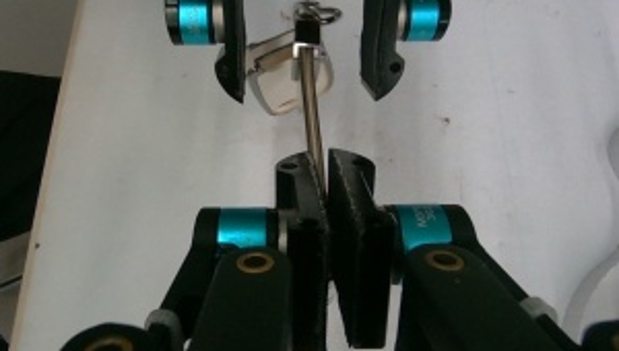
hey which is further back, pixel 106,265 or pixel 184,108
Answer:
Pixel 184,108.
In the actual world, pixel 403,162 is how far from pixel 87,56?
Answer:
0.224 m.
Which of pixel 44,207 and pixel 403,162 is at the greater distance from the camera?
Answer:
Pixel 403,162.
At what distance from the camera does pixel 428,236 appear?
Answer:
0.083 m.
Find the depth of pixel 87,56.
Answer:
0.293 m.
